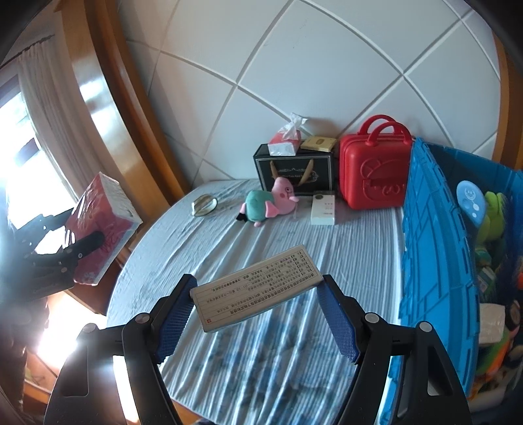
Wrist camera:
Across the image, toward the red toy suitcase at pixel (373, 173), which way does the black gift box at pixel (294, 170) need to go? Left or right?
right

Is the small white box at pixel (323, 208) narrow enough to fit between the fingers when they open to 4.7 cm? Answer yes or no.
no

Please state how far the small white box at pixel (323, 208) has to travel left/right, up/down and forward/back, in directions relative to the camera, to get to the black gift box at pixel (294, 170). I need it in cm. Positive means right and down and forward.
-8.3, -13.4, +4.8

